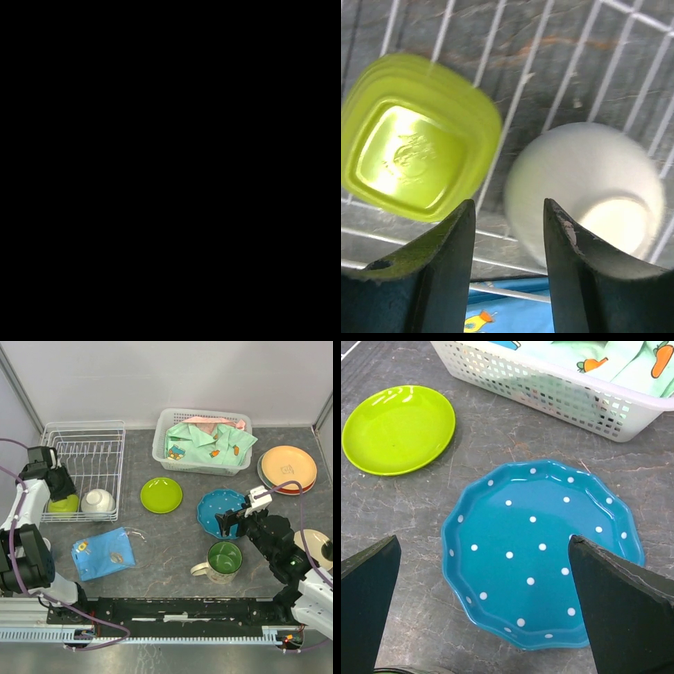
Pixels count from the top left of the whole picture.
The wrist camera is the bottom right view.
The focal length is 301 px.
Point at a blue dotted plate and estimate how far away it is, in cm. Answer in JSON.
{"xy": [533, 514], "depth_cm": 32.7}
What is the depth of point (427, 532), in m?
0.338
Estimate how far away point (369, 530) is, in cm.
34.4
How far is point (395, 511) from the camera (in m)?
0.353
